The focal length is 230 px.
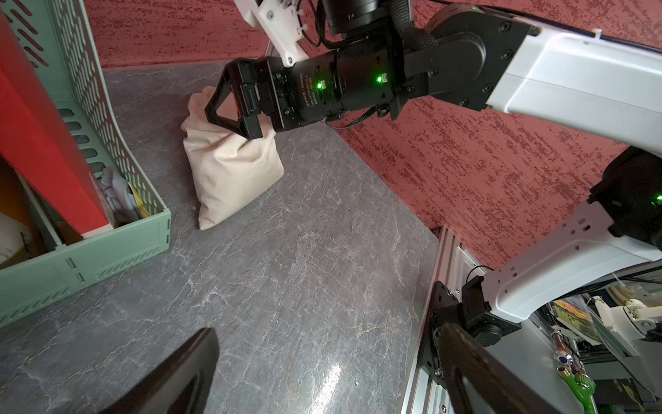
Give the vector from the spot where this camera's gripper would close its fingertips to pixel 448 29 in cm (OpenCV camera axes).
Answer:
(9.0, -17.5, 8.1)

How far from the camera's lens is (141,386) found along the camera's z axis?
6.5 cm

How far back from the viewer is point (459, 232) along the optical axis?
0.71 m

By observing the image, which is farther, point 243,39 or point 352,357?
point 243,39

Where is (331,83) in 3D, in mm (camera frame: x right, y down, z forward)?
(3, -109, 222)

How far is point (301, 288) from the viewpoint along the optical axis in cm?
37.9

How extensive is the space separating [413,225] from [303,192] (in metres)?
0.33

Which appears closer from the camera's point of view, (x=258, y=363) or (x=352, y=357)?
(x=258, y=363)

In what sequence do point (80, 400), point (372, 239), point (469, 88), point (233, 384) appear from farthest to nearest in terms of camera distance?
1. point (372, 239)
2. point (233, 384)
3. point (80, 400)
4. point (469, 88)

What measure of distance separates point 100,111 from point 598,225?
1.892 feet

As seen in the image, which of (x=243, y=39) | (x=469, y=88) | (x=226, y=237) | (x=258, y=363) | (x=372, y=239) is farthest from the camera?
(x=243, y=39)

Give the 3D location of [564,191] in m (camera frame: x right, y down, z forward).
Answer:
(0.550, -0.031, 0.541)

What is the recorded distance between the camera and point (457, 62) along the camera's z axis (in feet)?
0.57

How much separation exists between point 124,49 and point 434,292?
0.77 meters

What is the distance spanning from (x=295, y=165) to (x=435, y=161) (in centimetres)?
39.7

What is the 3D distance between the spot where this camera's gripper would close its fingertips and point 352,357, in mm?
320

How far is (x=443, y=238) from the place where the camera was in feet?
2.23

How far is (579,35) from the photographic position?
0.536 ft

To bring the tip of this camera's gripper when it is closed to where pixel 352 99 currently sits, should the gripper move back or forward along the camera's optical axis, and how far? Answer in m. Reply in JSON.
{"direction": "forward", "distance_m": 0.128}

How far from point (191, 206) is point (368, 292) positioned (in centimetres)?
33.7

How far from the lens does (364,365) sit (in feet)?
1.21

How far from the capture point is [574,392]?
604 millimetres

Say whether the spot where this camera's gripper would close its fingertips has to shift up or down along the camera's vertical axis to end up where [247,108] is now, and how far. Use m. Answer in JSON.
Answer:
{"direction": "up", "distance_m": 0.138}

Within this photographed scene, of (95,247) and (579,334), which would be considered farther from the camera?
(579,334)

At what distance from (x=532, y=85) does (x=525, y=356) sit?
2.285 feet

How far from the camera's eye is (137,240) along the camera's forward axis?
249 mm

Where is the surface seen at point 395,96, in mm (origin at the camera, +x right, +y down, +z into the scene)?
(63, -96, 219)
